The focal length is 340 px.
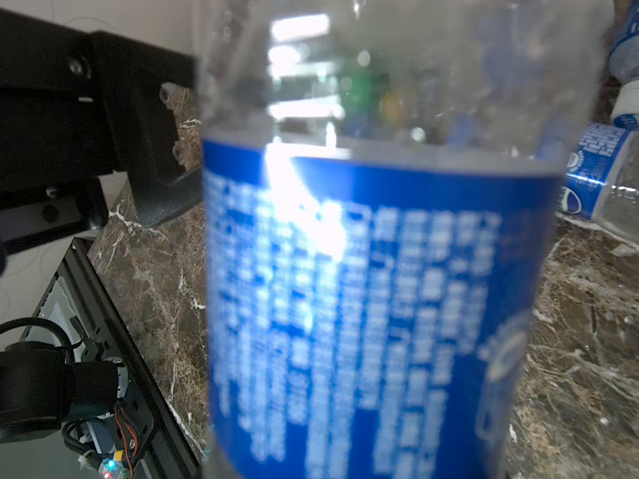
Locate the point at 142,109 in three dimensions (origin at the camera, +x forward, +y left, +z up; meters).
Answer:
(0.131, 0.065, 0.046)

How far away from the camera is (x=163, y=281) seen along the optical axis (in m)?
0.499

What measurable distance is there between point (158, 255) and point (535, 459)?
0.493 metres

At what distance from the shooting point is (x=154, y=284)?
509 mm

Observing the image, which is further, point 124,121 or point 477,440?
point 124,121

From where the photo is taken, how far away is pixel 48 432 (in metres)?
0.406

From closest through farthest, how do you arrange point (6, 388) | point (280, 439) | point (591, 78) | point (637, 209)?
point (280, 439), point (637, 209), point (591, 78), point (6, 388)

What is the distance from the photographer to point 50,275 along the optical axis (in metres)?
0.681

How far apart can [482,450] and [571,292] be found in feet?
0.741

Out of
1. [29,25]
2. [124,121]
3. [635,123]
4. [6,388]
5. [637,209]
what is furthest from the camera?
[6,388]

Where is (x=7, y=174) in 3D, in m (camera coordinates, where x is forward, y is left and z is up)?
(0.111, 0.093, 0.019)

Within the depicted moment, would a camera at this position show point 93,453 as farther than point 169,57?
Yes

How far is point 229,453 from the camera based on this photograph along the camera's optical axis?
0.065m

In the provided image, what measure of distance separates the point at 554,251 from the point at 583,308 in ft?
0.134

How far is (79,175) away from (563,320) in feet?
0.943

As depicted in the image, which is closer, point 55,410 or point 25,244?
point 25,244

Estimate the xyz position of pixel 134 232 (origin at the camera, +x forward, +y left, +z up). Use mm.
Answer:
(570, 290, 12)

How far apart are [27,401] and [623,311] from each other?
0.533 m

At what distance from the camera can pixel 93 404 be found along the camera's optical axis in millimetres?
444

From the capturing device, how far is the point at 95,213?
14.3 centimetres

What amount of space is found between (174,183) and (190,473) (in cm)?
37.1

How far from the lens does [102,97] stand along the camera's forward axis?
5.26 inches

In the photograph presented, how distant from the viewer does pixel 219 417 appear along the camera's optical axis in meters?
0.066
